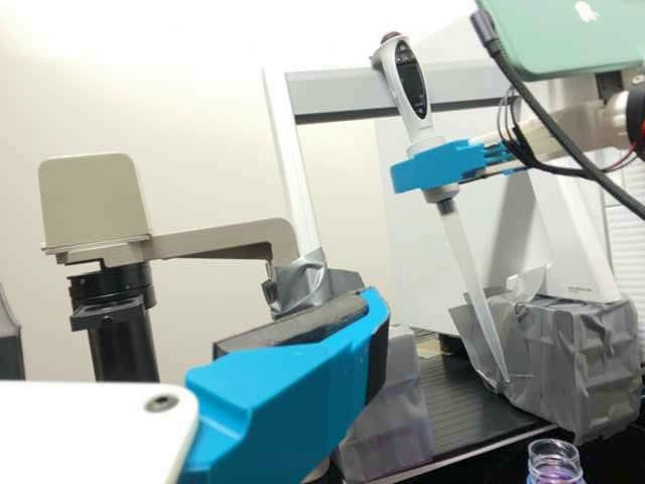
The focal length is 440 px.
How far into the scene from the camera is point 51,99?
3.539 ft

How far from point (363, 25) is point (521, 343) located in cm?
109.2

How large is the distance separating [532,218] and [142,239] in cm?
42.2

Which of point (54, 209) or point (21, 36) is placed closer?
point (54, 209)

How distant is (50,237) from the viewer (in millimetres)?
316

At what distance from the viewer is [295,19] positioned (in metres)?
1.23

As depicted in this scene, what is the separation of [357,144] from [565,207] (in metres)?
0.88

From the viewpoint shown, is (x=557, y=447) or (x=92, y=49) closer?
(x=557, y=447)

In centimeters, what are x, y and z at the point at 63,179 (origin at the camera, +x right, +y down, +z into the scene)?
(-18.8, -4.5, 32.3)

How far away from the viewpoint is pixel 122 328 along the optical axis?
339mm

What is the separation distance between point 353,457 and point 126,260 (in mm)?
239

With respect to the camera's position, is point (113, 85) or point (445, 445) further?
point (113, 85)

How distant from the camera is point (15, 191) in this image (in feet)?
3.33

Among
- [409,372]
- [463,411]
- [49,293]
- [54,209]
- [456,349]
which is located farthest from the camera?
[49,293]

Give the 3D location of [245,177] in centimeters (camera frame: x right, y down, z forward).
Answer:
(-20.7, -17.3, 118.2)

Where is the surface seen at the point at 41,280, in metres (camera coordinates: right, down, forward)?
(-0.634, 0.088, 1.005)

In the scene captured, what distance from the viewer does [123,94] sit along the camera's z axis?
3.674 ft

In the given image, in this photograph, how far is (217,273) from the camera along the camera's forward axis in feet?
3.76

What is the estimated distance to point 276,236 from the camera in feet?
1.22

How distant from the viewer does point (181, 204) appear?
1.14 m

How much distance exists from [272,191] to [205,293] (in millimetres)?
325

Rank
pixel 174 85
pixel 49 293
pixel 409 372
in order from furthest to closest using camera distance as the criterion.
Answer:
pixel 174 85 → pixel 49 293 → pixel 409 372

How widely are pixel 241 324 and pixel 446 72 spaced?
2.835 feet
